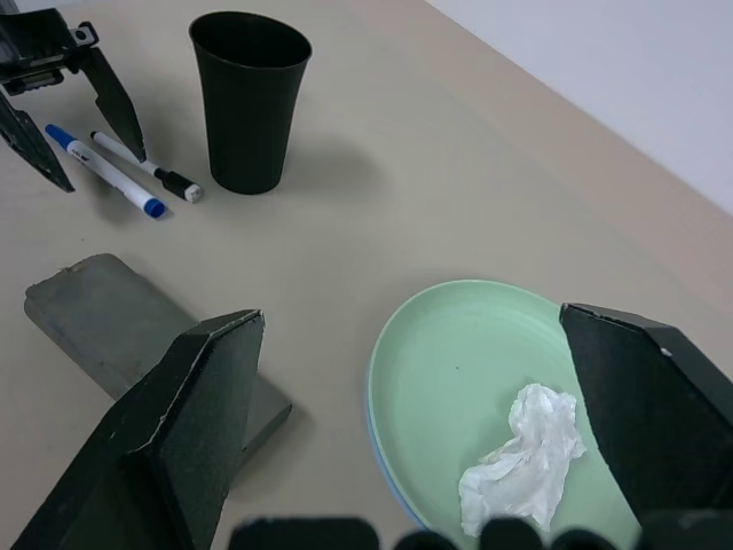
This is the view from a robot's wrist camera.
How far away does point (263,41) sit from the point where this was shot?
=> 33.2 centimetres
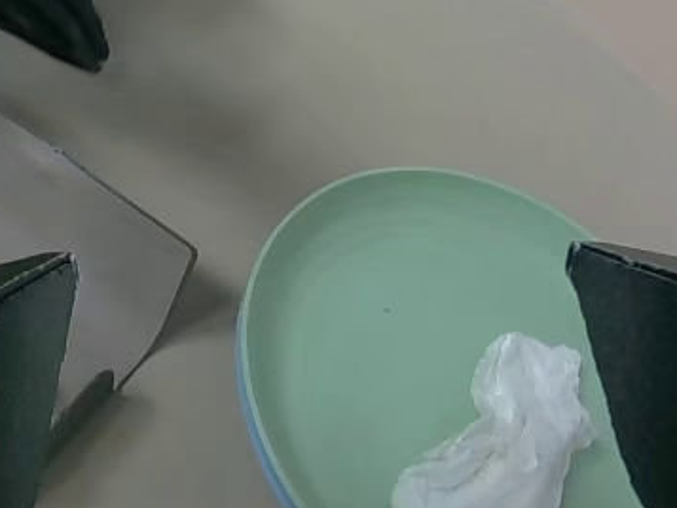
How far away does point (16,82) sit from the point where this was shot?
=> 32.6 centimetres
